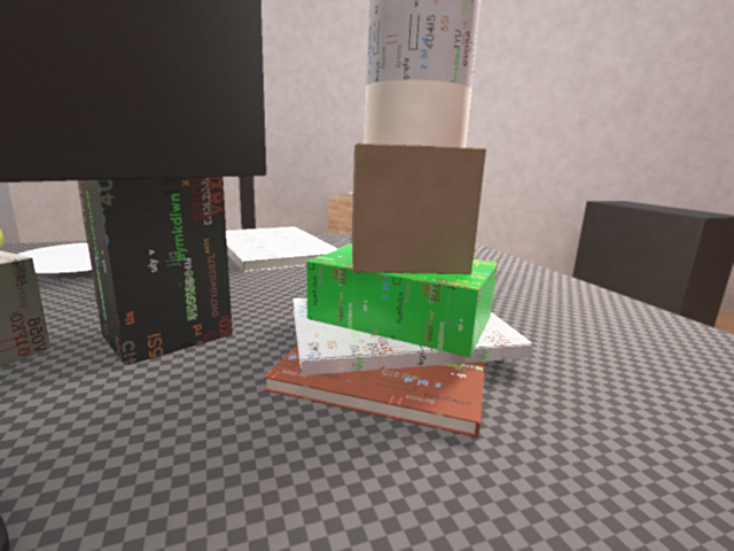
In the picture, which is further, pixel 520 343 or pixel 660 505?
pixel 520 343

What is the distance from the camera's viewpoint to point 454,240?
0.975 ft

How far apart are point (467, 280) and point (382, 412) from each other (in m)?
0.11

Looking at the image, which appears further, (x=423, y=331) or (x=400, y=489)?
(x=423, y=331)

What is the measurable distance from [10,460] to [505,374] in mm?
306

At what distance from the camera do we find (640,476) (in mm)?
216

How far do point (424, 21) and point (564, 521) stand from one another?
28.3 cm

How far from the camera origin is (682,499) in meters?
0.20

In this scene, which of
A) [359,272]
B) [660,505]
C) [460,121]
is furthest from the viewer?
[359,272]

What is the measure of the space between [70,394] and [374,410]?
198mm

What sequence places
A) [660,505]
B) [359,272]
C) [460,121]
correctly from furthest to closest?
[359,272]
[460,121]
[660,505]

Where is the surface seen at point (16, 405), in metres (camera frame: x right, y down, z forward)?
(-0.217, 0.080, 0.254)

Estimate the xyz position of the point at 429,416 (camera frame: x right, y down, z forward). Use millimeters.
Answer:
(38, 85, 250)

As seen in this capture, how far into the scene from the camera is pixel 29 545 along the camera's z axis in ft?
0.55

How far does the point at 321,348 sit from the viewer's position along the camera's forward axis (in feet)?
0.96

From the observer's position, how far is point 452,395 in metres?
0.26

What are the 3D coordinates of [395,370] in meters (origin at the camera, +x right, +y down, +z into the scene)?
(0.020, 0.067, 0.292)

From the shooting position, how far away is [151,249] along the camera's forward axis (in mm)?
297

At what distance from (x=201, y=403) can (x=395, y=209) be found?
0.595 ft

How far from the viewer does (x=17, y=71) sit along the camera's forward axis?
18.4 centimetres

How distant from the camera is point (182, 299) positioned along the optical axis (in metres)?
0.32

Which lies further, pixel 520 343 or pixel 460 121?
pixel 520 343

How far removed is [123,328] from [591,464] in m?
0.31
